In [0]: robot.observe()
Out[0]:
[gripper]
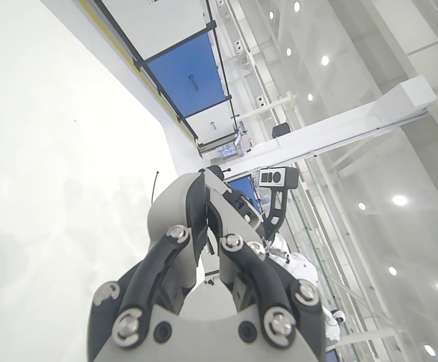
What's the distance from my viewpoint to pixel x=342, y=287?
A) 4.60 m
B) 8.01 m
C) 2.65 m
A
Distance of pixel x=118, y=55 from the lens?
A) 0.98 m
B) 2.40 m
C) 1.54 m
C
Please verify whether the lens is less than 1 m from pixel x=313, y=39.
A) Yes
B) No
B
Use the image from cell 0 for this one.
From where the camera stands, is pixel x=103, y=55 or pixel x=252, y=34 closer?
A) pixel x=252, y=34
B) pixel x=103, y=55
B
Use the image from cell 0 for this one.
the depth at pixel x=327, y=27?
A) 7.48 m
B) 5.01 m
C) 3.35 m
C
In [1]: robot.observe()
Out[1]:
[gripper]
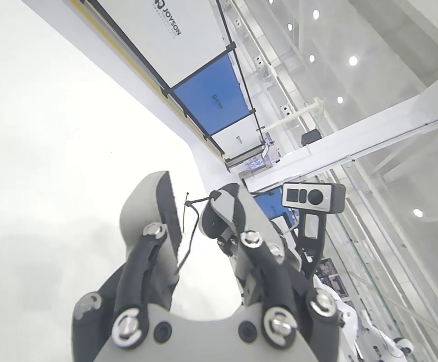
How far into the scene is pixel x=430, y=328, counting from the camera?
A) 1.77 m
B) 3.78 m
B
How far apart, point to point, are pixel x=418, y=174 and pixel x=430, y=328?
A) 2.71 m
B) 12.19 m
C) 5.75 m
A
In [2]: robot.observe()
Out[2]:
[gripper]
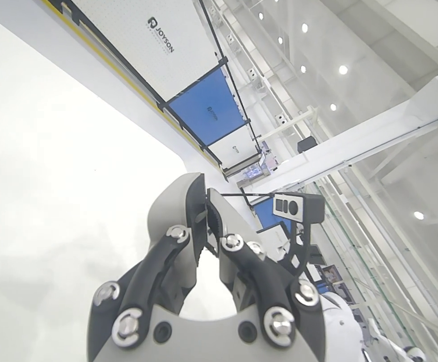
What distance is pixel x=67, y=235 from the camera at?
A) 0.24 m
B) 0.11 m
A
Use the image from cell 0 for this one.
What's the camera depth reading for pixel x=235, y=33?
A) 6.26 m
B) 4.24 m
B
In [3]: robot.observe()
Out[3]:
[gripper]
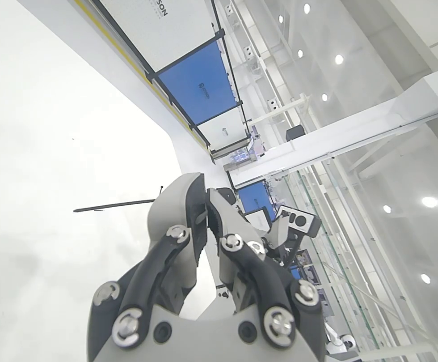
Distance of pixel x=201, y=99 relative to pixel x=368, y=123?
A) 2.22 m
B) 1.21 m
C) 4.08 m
A
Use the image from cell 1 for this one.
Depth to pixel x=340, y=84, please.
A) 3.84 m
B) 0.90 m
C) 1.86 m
A
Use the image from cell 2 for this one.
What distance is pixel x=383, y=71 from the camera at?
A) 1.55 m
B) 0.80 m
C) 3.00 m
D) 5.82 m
C
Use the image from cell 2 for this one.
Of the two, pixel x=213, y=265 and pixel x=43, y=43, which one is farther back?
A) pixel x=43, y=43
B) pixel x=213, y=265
A
